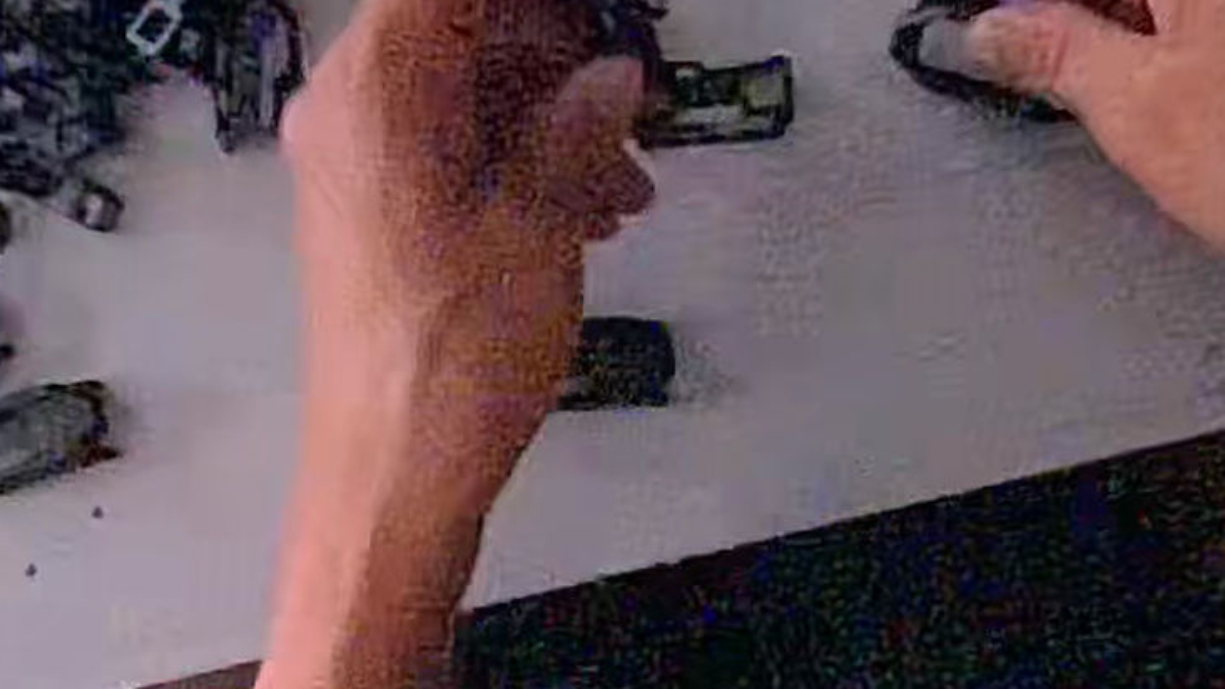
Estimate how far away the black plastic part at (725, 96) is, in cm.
33.6
